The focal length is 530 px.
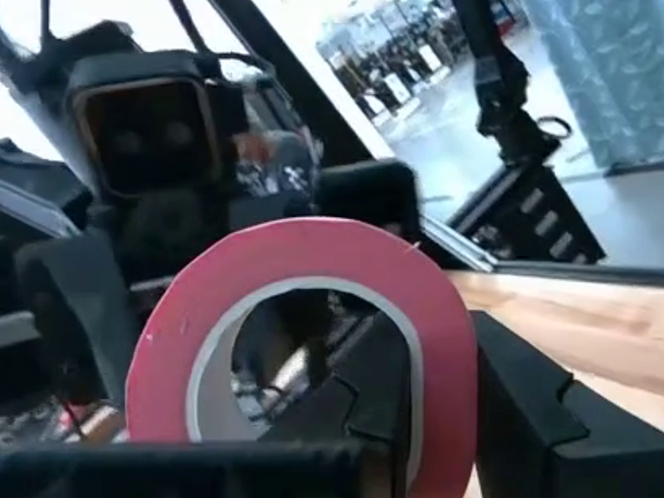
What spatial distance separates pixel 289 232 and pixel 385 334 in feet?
0.080

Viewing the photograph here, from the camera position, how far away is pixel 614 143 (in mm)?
2771

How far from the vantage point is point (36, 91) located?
247mm

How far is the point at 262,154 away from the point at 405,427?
0.552 feet

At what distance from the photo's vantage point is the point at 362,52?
166.77 inches

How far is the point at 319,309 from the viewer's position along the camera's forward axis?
203 millimetres

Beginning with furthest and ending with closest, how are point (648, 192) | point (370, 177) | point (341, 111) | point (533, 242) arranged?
1. point (648, 192)
2. point (533, 242)
3. point (341, 111)
4. point (370, 177)

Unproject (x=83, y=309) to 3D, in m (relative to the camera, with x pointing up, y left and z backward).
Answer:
(-0.019, 0.077, -0.173)

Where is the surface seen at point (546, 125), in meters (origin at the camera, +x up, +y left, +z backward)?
(0.196, -0.340, -0.799)

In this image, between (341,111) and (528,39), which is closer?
(341,111)

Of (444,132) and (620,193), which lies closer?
(620,193)

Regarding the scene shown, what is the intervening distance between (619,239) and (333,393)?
259.2 cm

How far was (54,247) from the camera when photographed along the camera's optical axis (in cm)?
18.5

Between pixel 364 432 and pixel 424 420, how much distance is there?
3.1 centimetres

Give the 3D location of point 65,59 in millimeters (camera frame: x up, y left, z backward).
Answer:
(84, 117, -246)

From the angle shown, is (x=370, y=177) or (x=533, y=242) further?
(x=533, y=242)

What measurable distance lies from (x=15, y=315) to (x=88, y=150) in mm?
65

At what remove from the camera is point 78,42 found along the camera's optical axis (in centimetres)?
25.4

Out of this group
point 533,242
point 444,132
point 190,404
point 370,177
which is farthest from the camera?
point 444,132

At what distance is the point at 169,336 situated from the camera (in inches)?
3.81

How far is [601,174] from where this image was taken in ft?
9.769

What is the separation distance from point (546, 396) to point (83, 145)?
188 mm

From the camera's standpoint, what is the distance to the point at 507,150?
80.6 centimetres
